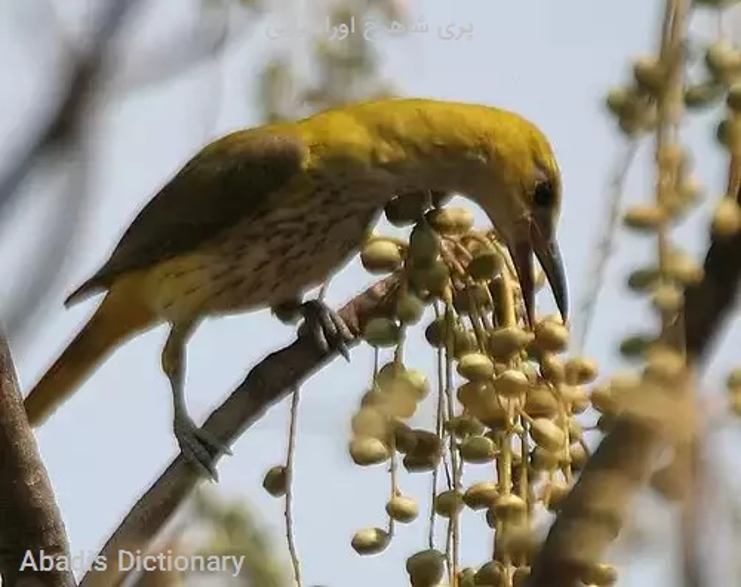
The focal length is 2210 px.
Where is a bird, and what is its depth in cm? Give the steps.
Location: (304, 227)
Edges: (24, 400), (535, 129)
Size in pixels = sqrt((535 - 24)^2 + (400 - 129)^2) = 578 px
Physical size ≈ 21.0 cm
Depth = focal length * physical size / size in pixels = 2210 * 21.0 / 578 = 80.3 cm
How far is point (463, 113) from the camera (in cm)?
77.9
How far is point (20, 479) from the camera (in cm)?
63.8
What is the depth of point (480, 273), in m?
0.579
